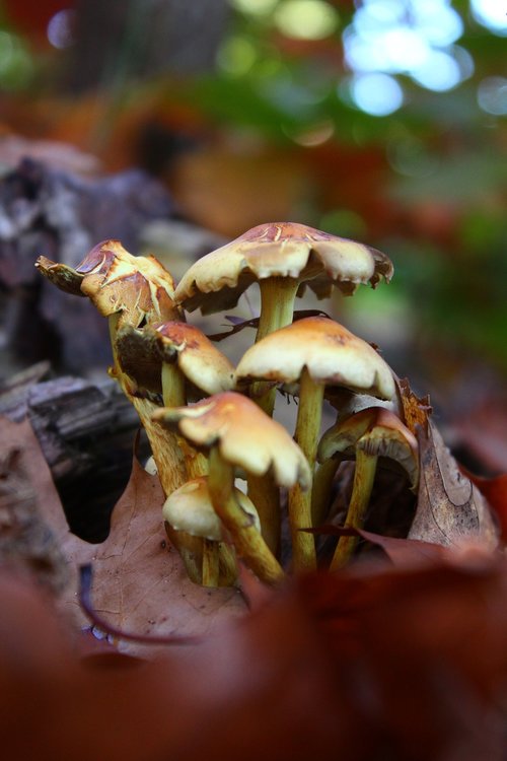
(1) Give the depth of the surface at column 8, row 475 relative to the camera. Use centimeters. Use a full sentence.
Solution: Relative to the camera, the surface at column 8, row 475 sits at a depth of 25.4 centimeters.
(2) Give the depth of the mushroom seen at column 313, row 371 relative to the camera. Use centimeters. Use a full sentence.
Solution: Relative to the camera, the mushroom seen at column 313, row 371 sits at a depth of 21.9 centimeters.
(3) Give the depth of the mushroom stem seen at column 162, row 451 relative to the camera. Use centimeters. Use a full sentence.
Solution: Relative to the camera, the mushroom stem seen at column 162, row 451 sits at a depth of 25.5 centimeters.
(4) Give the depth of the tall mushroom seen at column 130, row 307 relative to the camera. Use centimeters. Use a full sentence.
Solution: Relative to the camera, the tall mushroom seen at column 130, row 307 sits at a depth of 25.0 centimeters.
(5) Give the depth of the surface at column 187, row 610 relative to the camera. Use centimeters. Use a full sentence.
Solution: Relative to the camera, the surface at column 187, row 610 sits at a depth of 22.1 centimeters.
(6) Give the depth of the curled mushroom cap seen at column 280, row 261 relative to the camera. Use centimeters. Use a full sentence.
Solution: Relative to the camera, the curled mushroom cap seen at column 280, row 261 sits at a depth of 23.1 centimeters.
